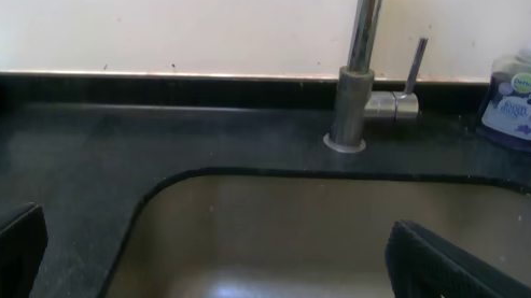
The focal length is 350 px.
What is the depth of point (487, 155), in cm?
43.5
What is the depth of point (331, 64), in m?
0.524
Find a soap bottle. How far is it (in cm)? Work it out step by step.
Pixel: (522, 99)
Endpoints: (519, 51), (519, 149)
Apparent size = 149 - 51 = 98 px
True size ≈ 12.9 cm
Depth = focal length × true size / apparent size = 350 × 12.9 / 98 = 46.1 cm
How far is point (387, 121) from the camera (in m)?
0.447
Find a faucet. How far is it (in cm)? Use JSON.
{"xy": [368, 29], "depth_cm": 39.4}
